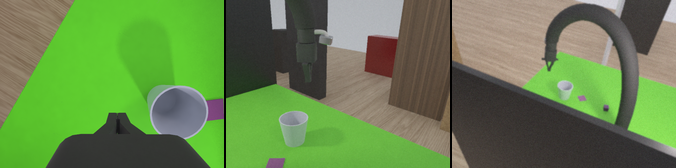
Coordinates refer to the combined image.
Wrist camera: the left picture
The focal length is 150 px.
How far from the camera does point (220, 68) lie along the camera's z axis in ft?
1.006

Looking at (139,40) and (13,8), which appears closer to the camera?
(139,40)

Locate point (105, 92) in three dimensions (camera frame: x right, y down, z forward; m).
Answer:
(-0.014, 0.018, 0.322)

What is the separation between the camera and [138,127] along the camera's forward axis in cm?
33.3

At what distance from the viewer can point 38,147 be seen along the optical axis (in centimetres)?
34.8

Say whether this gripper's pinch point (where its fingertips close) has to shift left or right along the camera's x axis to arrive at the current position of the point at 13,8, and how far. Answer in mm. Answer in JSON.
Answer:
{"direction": "left", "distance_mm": 609}

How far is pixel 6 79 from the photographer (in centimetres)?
97.3

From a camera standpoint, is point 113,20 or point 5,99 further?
point 5,99

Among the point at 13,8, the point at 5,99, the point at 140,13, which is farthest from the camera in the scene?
the point at 5,99

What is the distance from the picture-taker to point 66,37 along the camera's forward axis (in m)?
0.306

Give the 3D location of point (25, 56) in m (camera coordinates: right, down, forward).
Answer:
(-0.557, -0.175, 0.945)

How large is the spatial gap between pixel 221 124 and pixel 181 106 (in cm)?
11.7

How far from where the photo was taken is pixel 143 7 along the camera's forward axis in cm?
29.2

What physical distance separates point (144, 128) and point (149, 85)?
0.324 feet

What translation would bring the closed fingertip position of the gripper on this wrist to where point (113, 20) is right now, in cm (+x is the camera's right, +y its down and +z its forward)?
(-0.3, -16.6, 15.7)

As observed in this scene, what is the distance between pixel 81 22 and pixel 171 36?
0.185 m

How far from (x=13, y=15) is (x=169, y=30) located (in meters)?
1.000

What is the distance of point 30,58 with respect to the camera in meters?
0.946

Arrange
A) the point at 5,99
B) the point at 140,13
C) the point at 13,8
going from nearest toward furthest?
the point at 140,13, the point at 13,8, the point at 5,99

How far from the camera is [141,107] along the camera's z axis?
0.325 metres

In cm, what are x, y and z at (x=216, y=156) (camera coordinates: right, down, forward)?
(24.2, 16.6, 33.8)

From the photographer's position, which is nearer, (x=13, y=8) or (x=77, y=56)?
(x=77, y=56)

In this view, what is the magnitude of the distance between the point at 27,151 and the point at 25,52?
779 millimetres

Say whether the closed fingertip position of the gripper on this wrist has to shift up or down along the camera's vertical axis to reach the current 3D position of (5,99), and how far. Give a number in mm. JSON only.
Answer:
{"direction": "down", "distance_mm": 70}

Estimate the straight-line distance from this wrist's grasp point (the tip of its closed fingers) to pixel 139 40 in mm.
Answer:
212

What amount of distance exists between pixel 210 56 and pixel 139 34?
0.155 m

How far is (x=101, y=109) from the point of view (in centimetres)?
32.8
